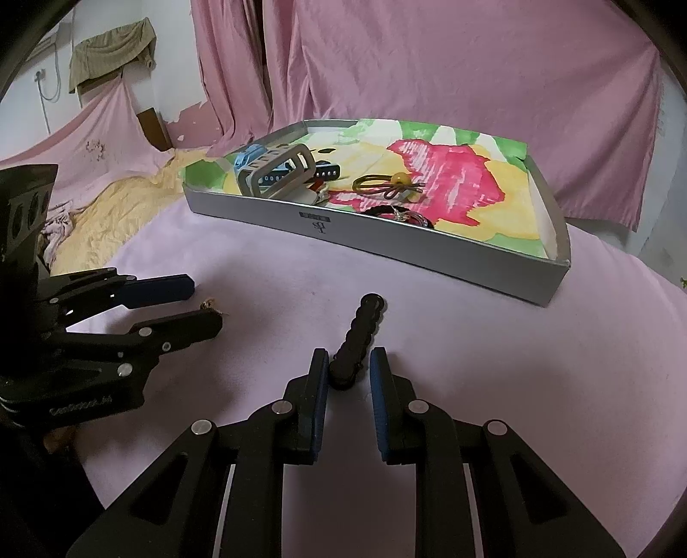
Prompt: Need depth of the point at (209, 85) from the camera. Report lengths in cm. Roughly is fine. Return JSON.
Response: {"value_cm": 113}

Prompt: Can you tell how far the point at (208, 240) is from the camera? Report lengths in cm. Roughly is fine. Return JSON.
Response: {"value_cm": 21}

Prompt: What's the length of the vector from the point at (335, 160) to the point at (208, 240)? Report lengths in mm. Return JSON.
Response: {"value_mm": 183}

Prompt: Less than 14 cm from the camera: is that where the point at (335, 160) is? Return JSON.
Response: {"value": false}

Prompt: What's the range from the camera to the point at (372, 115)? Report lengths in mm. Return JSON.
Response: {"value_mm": 793}

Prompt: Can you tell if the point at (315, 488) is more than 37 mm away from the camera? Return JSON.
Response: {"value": true}

